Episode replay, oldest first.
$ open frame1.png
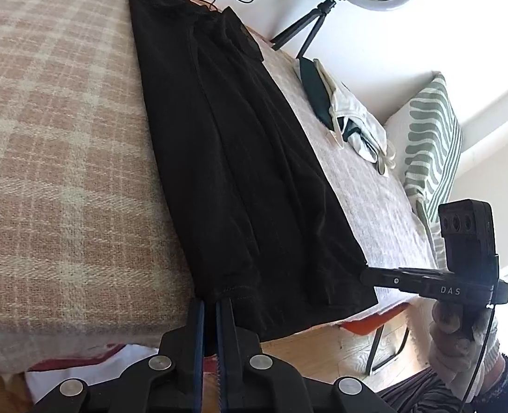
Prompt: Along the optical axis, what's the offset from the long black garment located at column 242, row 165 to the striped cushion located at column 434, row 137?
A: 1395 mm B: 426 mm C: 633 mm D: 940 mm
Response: C

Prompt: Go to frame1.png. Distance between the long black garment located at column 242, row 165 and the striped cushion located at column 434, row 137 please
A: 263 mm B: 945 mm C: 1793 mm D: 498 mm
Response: B

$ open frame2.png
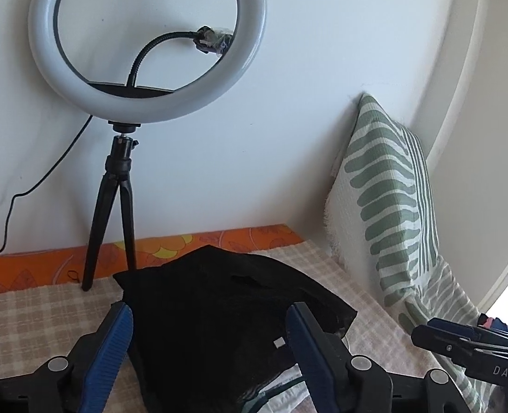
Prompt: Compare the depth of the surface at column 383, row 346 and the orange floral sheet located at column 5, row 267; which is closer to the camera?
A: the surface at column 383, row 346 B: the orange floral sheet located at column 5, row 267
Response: B

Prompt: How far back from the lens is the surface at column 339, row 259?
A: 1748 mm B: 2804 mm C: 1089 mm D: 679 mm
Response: D

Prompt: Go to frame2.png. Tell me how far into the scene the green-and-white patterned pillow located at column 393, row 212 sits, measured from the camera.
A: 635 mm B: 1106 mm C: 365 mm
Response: A

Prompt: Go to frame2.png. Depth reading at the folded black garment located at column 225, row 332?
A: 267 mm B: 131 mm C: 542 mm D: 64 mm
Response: A

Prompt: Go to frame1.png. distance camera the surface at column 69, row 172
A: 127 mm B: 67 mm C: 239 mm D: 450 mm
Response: A

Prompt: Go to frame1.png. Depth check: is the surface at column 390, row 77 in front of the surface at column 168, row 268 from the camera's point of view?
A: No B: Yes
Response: A

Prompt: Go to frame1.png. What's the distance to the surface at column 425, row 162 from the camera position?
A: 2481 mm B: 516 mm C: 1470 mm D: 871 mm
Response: D

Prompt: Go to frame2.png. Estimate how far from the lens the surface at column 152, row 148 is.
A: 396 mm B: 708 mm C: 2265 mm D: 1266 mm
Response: A

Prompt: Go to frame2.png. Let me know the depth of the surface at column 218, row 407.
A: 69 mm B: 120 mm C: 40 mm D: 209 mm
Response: D

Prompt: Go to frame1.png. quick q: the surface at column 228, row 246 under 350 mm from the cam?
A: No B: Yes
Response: B

